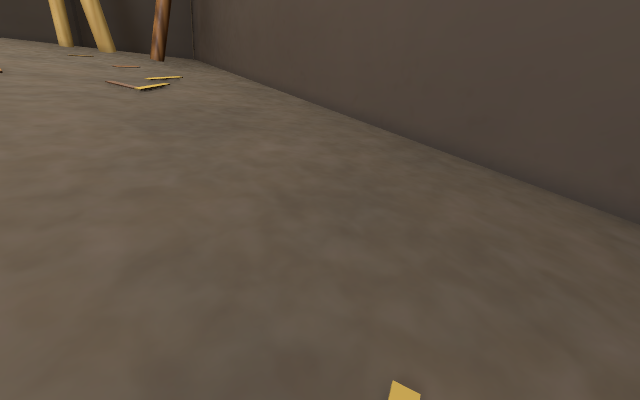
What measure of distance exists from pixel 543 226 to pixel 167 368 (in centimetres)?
45.1

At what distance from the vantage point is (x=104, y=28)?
167.6 cm

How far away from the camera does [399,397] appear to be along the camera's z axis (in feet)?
0.490

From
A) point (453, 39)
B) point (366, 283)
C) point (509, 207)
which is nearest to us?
point (366, 283)

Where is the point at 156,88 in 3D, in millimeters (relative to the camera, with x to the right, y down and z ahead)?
(-514, -351, 891)

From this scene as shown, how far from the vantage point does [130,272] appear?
21.0 centimetres

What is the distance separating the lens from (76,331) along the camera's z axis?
0.165 metres

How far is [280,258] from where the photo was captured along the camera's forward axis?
24.8 centimetres

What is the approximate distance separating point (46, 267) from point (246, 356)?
0.536 feet

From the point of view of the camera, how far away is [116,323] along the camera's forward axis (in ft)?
0.567

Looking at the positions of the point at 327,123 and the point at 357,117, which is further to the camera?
the point at 357,117

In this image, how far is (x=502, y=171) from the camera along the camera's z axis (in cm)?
58.1

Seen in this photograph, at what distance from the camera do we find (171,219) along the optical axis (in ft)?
0.909

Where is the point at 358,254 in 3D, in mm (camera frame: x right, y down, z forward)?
(37, 52, 269)

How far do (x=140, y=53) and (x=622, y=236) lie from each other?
2.598 meters

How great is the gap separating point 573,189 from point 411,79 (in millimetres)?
420

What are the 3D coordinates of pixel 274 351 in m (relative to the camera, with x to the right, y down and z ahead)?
(-0.027, 0.091, 0.171)

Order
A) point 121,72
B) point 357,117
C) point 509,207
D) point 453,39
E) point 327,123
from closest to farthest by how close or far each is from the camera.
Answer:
1. point 509,207
2. point 453,39
3. point 327,123
4. point 357,117
5. point 121,72

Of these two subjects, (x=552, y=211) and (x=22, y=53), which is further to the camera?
(x=22, y=53)

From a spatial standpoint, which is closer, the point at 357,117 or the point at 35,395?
the point at 35,395

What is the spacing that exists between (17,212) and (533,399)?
0.420 meters

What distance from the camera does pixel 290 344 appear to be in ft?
0.579

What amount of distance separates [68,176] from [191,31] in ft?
7.551
